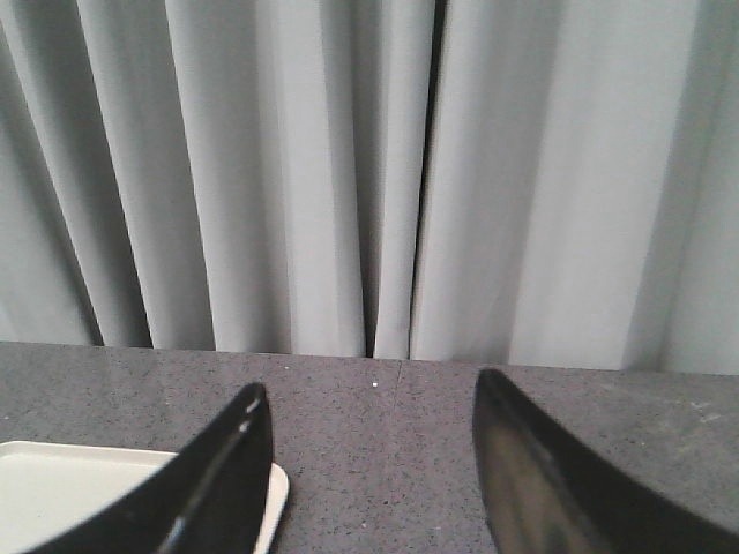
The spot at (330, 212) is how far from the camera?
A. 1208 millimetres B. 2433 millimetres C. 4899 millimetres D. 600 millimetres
D. 600 millimetres
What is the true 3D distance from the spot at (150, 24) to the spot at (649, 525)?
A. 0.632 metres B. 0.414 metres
A. 0.632 metres
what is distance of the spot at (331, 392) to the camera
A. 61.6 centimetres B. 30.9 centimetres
A. 61.6 centimetres
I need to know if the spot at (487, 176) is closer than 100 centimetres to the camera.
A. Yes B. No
A. Yes
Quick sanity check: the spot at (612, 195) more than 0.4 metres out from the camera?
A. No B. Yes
B. Yes
